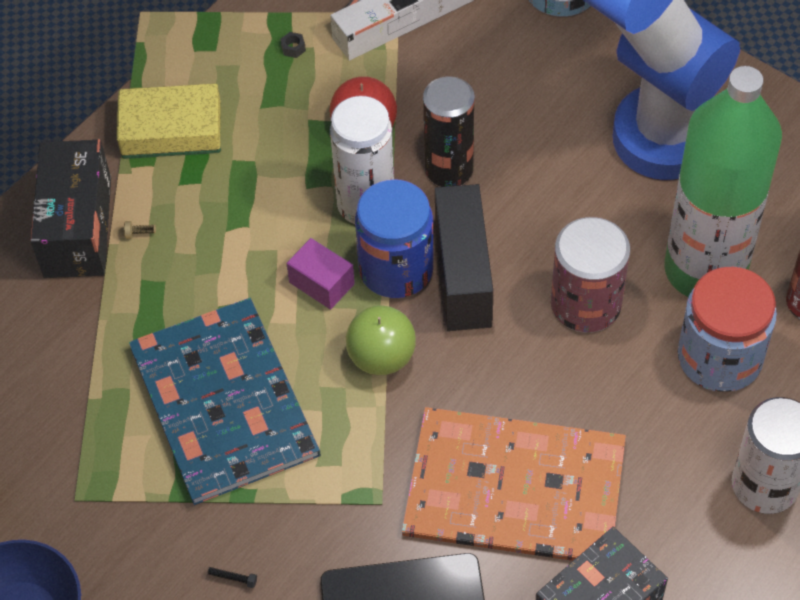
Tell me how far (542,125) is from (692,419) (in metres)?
0.397

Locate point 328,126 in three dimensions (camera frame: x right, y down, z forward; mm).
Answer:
(-80, -194, 2005)

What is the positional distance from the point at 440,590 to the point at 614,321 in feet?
1.146

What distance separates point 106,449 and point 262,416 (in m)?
0.159

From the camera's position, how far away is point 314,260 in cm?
186.2

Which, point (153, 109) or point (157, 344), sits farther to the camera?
point (153, 109)

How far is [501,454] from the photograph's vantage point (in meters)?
1.773

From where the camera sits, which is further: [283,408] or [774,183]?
[774,183]

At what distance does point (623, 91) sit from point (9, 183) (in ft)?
3.889

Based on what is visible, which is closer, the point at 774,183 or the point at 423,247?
the point at 423,247

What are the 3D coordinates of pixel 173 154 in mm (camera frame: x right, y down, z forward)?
(-250, -161, 1986)

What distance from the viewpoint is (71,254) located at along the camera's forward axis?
187.0cm

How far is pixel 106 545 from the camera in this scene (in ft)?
5.718

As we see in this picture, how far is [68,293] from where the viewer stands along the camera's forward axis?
189.9cm

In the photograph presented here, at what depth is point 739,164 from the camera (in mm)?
1673

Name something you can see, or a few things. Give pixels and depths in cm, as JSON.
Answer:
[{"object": "box", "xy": [71, 209], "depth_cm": 186.7}]

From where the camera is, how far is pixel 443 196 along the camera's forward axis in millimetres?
1865

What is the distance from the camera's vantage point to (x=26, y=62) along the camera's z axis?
116.59 inches
